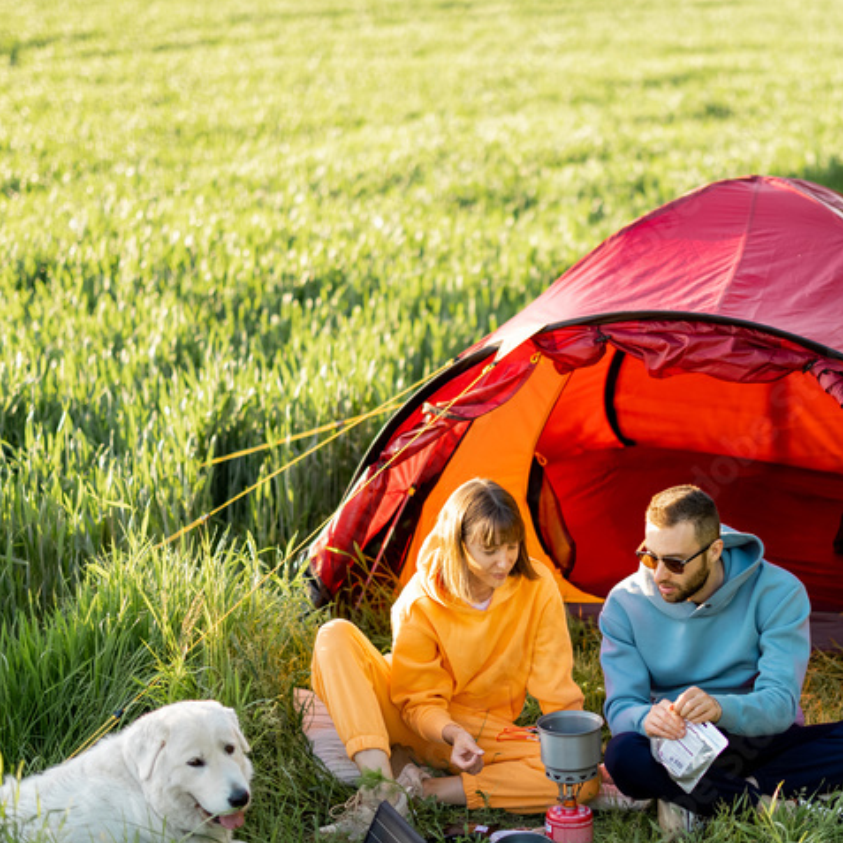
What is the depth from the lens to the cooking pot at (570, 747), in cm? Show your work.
Opposite edges: (568, 709), (568, 783)
Physical span parallel to the image plane ≈ 22.3 cm
Span in pixels = 783 − 709 = 74 px
Focal length ≈ 1260 px
Depth = focal length × physical span / span in pixels = 1260 × 22.3 / 74 = 379.7 cm
